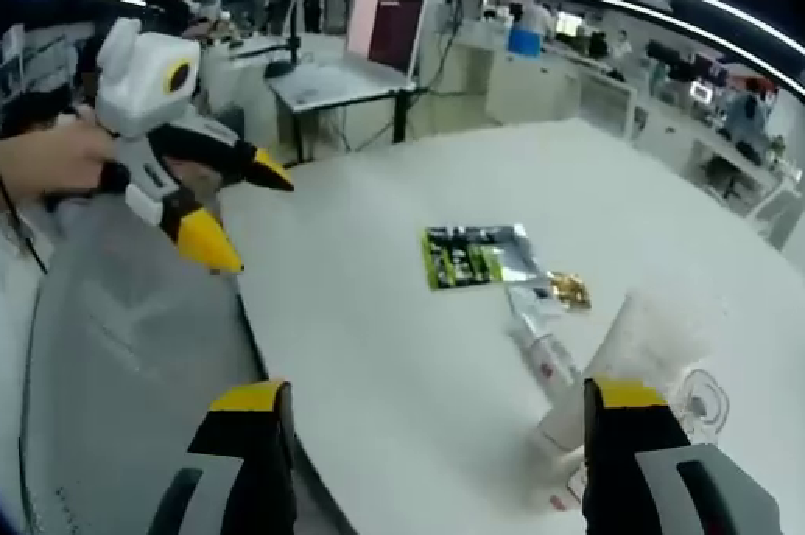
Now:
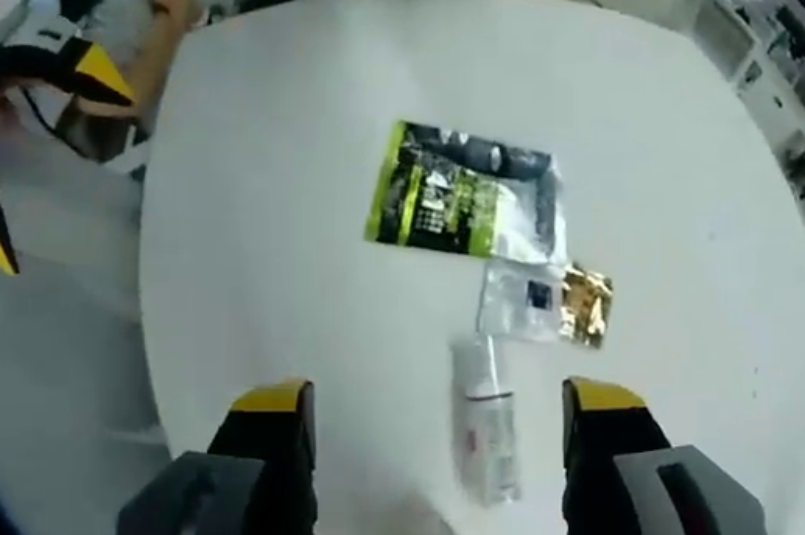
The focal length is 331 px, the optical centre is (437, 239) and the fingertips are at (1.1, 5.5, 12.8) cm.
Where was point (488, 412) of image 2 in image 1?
[546, 344]
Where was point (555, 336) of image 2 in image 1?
[560, 310]
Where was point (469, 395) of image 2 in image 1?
[529, 347]
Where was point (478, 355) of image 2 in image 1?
[525, 329]
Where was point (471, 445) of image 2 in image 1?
[546, 371]
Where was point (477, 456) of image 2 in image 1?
[553, 373]
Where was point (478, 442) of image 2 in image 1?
[550, 365]
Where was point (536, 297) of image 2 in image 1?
[540, 295]
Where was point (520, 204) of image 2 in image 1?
[509, 253]
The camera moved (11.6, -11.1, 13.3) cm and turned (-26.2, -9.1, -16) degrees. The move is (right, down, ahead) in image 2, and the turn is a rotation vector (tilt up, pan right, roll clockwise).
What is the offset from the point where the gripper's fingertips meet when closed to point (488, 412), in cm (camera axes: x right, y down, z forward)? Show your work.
Match in image 1: (546, 344)
Lens distortion: noticeable, but triangulation still works here
With the camera's turn undone = (546, 344) rotated by (26.2, 9.1, 16) degrees = (587, 226)
Disparity in y = 226 - 412 = -186 px
Pixels from centre = 226 - 239 = -13 px
Depth = (focal length * move down - pixels from centre * move ahead) / disparity = (331 * (-11.1) - (-13) * 13.3) / (-186) = (-3674.1 - (-172.9)) / (-186) = -3501.2 / (-186) = 18.8 cm
Right of the camera: about 3.2 cm
Down from the camera: about 11.0 cm
From the fingertips = (right, down, depth) - fingertips = (3.2, 11.0, 18.8) - (1.1, 5.5, 12.8) = (2.1, 5.5, 6.0) cm
If I closed now, would that point be between the fingertips? no
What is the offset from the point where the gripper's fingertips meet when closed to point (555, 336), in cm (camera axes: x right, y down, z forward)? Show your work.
Match in image 1: (560, 310)
Lens distortion: small
With the camera's turn undone = (560, 310) rotated by (26.2, 9.1, 16) degrees = (617, 199)
Disparity in y = 199 - 336 = -137 px
Pixels from centre = 199 - 239 = -40 px
Depth = (focal length * move down - pixels from centre * move ahead) / disparity = (331 * (-11.1) - (-40) * 13.3) / (-137) = (-3674.1 - (-532)) / (-137) = -3142.1 / (-137) = 22.9 cm
Right of the camera: about 8.8 cm
Down from the camera: about 7.2 cm
From the fingertips = (right, down, depth) - fingertips = (8.8, 7.2, 22.9) - (1.1, 5.5, 12.8) = (7.7, 1.7, 10.1) cm
If I closed now, would that point be between the fingertips? no
